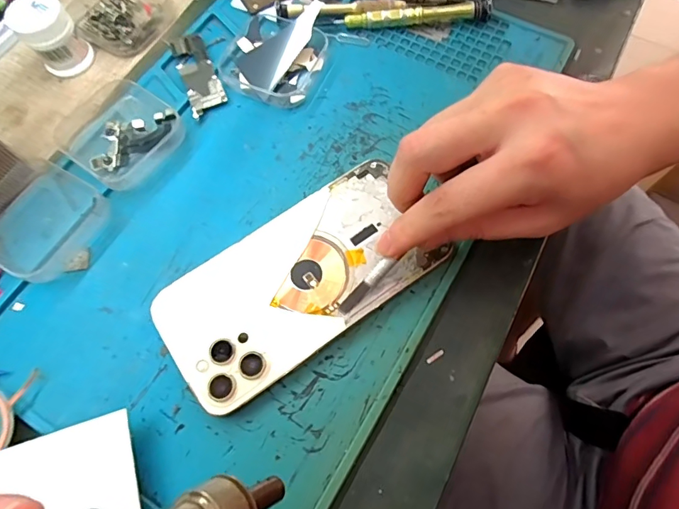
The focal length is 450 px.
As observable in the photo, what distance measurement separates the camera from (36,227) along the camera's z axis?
27.6cm

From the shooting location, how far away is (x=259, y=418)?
9.21 inches

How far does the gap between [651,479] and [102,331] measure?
14.96 inches

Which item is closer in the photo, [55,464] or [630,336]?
[55,464]

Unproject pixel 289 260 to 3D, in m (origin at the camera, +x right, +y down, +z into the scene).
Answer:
(-0.028, 0.003, 0.254)

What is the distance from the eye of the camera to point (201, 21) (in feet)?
1.101

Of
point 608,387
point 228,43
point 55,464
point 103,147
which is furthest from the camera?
point 608,387

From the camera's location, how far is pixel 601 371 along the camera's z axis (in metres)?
0.479

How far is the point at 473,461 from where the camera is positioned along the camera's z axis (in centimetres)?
41.6

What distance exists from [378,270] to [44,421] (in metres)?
0.187

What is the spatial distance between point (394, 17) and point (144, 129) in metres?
0.187

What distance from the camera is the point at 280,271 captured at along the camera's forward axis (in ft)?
0.829

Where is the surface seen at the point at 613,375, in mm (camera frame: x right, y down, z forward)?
(287, 126, 458)

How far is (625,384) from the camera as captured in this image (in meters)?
0.431

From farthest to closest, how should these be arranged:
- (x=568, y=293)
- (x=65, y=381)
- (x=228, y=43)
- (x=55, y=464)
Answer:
1. (x=568, y=293)
2. (x=228, y=43)
3. (x=65, y=381)
4. (x=55, y=464)

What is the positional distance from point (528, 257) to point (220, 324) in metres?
0.175

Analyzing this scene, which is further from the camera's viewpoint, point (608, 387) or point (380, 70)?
point (608, 387)

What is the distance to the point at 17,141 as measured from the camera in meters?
0.307

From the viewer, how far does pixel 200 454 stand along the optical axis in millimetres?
229

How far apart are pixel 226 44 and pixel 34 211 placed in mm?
168

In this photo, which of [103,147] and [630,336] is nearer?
[103,147]

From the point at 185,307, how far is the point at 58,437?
7.9 cm

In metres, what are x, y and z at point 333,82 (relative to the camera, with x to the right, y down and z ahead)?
(-0.004, -0.119, 0.308)
